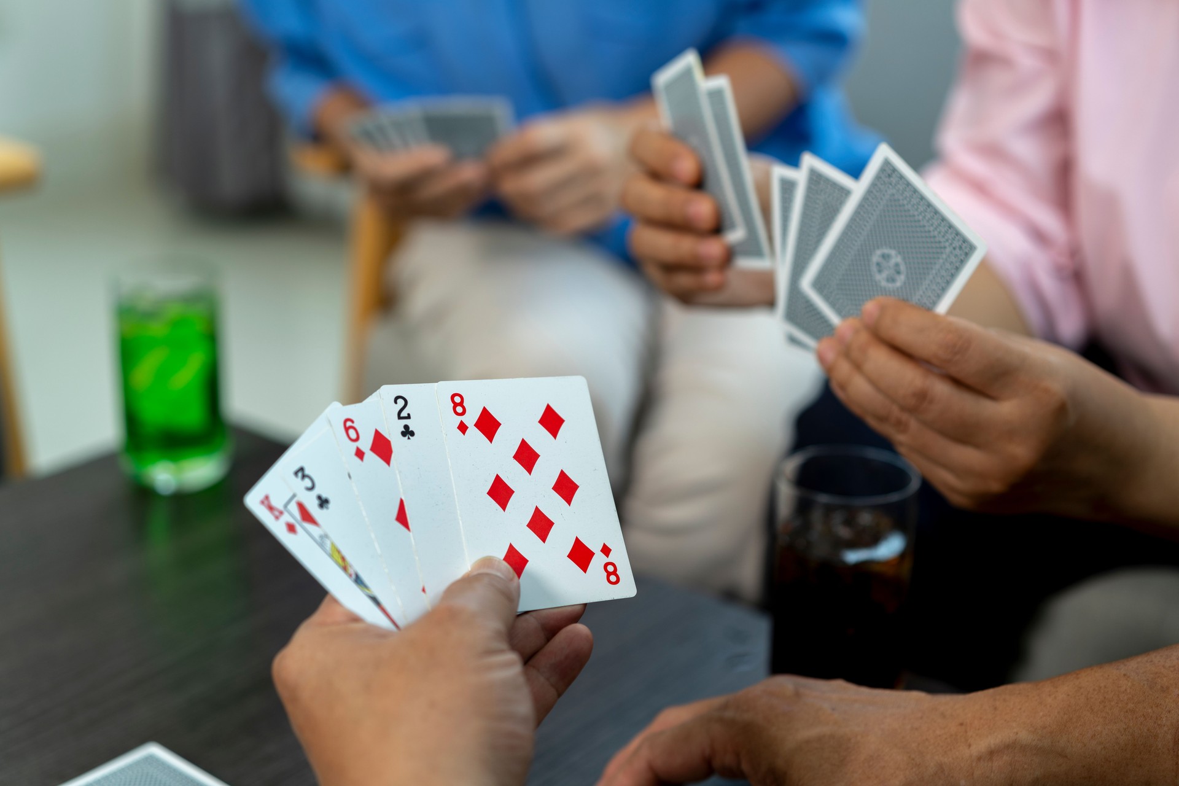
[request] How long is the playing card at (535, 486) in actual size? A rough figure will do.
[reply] Approx. 10 cm.
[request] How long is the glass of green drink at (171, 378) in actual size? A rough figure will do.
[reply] Approx. 14 cm.
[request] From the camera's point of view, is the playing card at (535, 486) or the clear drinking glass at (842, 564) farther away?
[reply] The clear drinking glass.
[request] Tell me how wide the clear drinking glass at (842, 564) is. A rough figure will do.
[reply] Approx. 6 cm.
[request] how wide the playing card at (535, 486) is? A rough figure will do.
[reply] Approx. 6 cm.
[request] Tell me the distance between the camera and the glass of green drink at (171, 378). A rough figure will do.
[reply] Approx. 103 cm.
